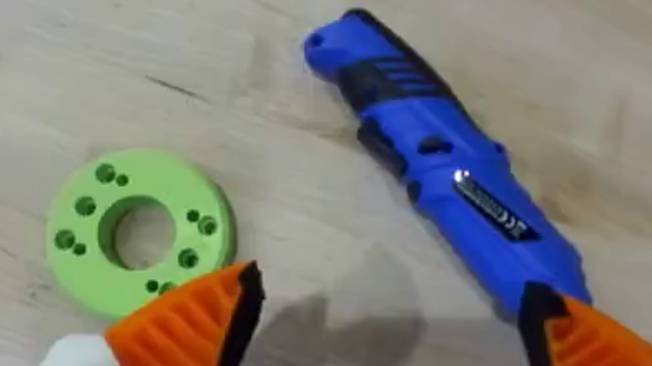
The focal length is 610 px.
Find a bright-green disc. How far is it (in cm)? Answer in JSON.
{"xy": [135, 177], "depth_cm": 30.5}
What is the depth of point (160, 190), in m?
0.30
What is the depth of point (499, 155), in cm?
30.7
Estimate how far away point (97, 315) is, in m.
0.31
